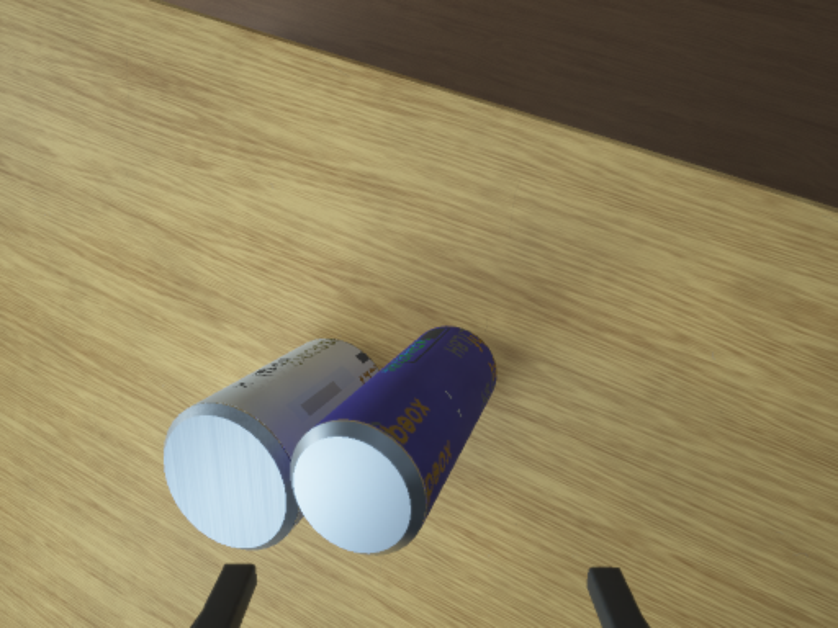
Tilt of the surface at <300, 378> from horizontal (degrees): 90
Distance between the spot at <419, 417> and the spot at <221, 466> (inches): 4
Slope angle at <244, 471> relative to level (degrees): 0
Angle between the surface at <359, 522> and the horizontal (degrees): 0
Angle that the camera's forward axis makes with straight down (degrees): 24
